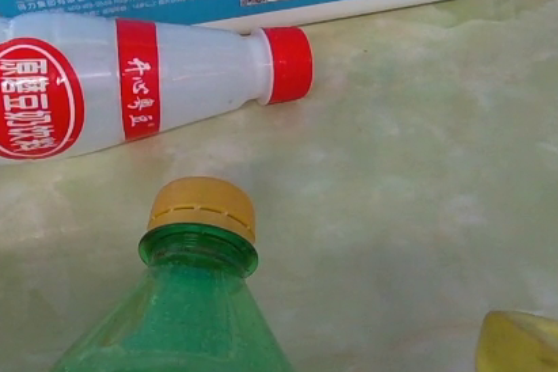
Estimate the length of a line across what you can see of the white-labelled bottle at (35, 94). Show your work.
Actual size ≈ 5.1 cm
Opposite edges: (30, 14), (40, 158)
Apparent size = √((40 − 30)² + (158 − 14)²) = 144 px
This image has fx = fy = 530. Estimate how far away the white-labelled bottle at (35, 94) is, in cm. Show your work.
Depth = focal length × actual size ÷ apparent size = 530 × 5.1 ÷ 144 = 18.8 cm
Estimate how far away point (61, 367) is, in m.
0.111
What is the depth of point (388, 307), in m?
0.164
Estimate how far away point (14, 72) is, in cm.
17.3
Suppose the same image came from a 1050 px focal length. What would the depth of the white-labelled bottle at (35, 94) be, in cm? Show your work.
Depth = focal length × actual size ÷ apparent size = 1050 × 5.1 ÷ 144 = 37.2 cm
